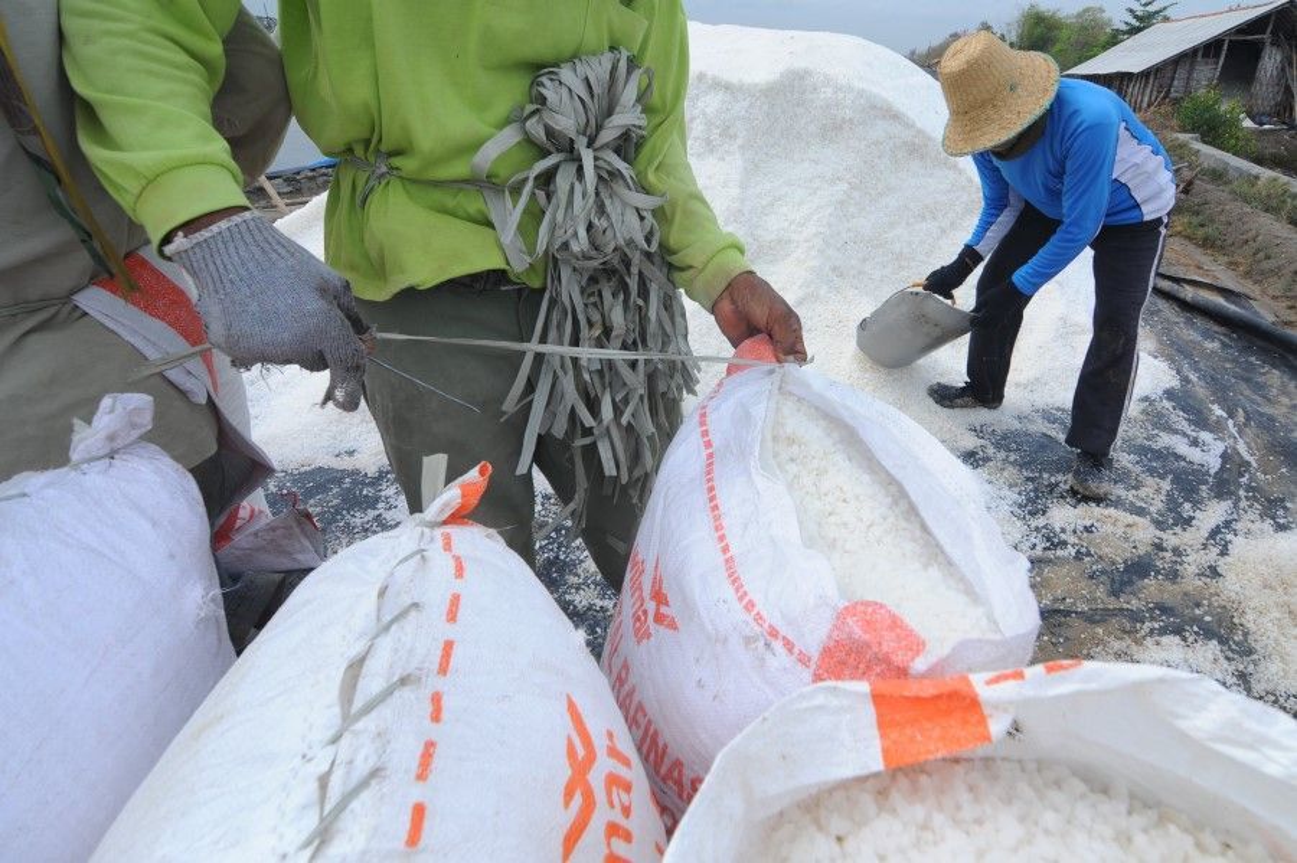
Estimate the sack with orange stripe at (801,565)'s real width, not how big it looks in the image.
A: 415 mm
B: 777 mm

A: 415 mm

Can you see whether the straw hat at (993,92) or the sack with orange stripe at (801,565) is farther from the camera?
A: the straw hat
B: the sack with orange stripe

A: the straw hat

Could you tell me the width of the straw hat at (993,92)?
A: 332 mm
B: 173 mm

A: 332 mm

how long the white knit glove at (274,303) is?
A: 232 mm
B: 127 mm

A: 232 mm

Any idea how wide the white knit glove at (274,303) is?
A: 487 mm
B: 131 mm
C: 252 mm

B: 131 mm

